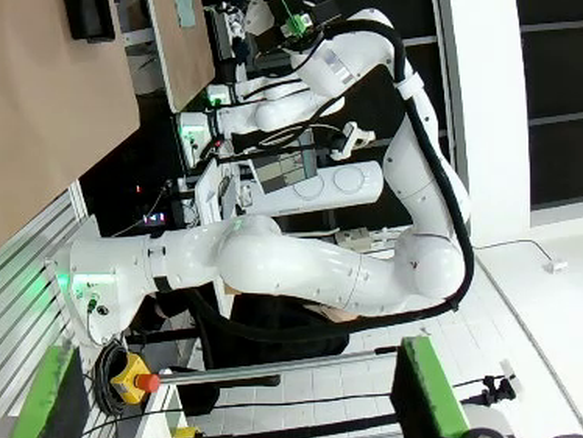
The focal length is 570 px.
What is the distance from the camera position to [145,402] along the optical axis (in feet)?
3.80

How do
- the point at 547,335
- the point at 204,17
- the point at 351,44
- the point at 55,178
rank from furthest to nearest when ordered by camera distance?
the point at 547,335 > the point at 204,17 > the point at 351,44 > the point at 55,178

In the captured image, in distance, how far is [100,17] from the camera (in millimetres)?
903

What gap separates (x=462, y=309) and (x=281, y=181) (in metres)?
1.76

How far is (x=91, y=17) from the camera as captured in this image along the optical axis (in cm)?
86.7

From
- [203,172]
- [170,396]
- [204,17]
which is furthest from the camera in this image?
[204,17]

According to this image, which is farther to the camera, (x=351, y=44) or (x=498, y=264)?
(x=498, y=264)

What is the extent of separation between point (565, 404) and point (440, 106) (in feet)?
9.35

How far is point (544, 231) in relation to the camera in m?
5.03

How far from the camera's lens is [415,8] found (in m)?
4.56

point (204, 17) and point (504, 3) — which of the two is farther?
point (504, 3)

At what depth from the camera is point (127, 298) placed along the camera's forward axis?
1006 mm

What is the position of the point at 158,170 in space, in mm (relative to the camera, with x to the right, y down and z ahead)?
(-506, -183, 2103)

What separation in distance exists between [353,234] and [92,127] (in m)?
5.09

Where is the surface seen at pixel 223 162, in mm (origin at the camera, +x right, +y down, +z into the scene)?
(-316, -262, 2620)

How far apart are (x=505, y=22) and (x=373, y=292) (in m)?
4.22

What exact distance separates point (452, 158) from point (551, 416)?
2.68m

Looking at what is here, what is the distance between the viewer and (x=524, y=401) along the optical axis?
313.8 centimetres

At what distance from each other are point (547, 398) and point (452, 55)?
9.349 ft

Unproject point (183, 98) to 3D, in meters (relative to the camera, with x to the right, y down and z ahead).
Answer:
(-0.419, -0.468, 2.138)

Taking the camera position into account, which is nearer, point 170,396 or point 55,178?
point 55,178

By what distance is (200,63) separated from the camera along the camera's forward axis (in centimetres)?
252.3

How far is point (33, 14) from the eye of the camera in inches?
26.36
